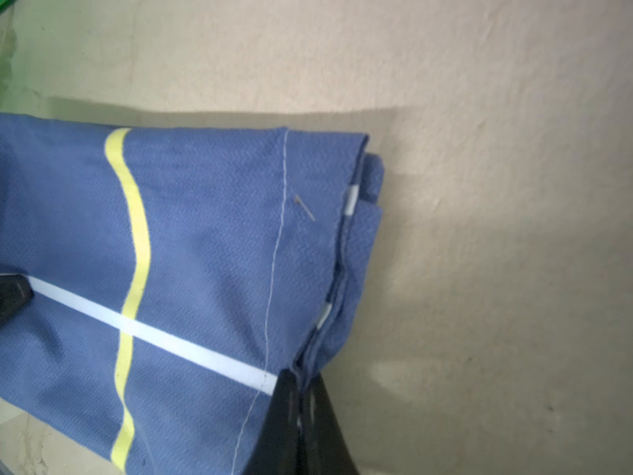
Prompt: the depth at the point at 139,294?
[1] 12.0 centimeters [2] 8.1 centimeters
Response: 1

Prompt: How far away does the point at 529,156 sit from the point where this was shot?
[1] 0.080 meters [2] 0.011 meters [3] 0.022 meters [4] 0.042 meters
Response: 1

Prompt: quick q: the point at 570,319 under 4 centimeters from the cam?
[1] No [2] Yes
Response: 1

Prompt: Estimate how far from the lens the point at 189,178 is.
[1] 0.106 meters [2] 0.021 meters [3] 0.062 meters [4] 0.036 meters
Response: 1

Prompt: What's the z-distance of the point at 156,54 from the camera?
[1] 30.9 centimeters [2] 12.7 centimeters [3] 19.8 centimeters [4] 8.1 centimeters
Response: 2

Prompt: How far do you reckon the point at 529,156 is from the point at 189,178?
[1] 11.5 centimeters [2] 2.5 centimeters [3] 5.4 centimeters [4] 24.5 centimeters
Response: 1

